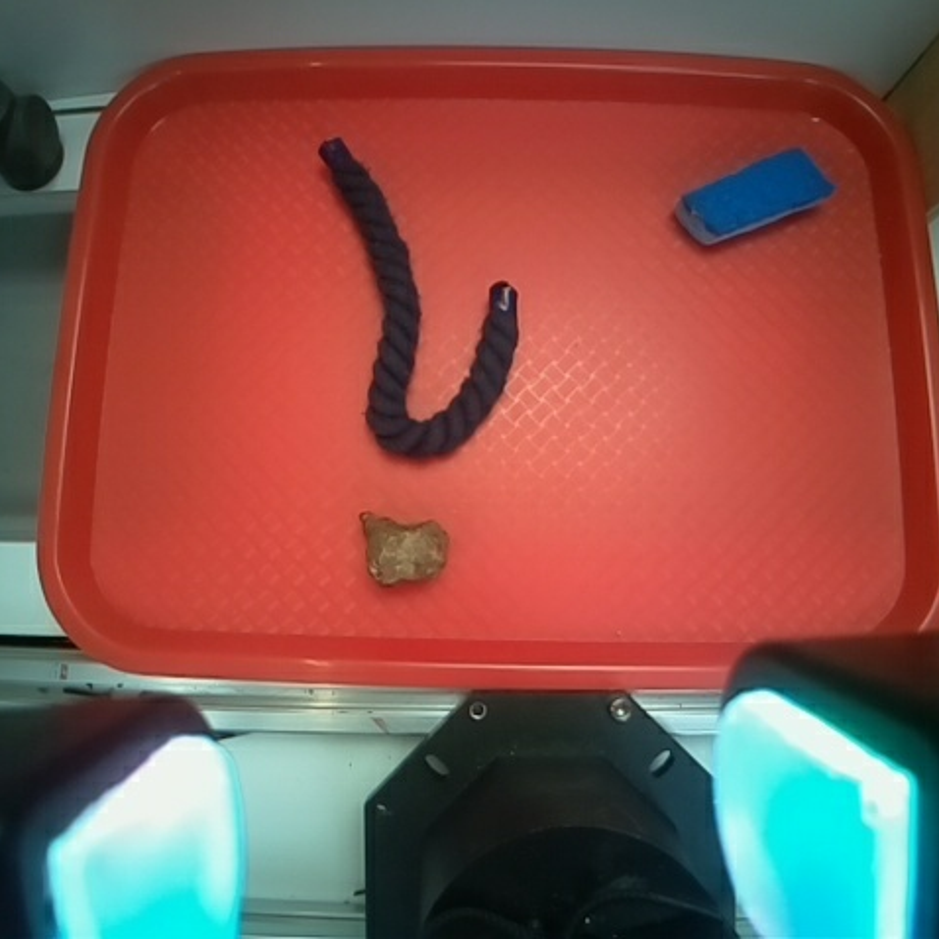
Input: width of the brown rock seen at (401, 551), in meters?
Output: 0.034 meters
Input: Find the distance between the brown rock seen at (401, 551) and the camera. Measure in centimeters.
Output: 27.4 centimeters
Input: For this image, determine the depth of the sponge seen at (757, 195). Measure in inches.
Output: 11.8 inches
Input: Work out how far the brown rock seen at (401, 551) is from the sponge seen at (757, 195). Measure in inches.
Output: 9.2 inches
